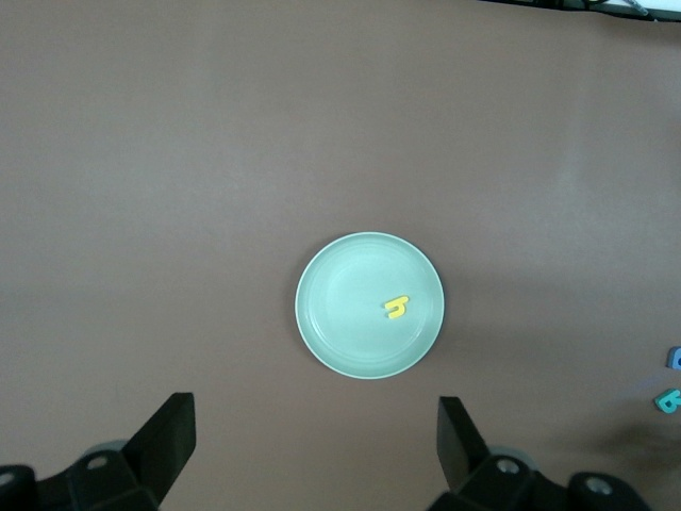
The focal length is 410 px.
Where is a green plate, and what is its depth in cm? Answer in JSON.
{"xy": [369, 297], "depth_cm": 57.3}
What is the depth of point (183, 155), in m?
0.559
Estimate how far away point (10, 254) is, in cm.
56.4
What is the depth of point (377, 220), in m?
0.571
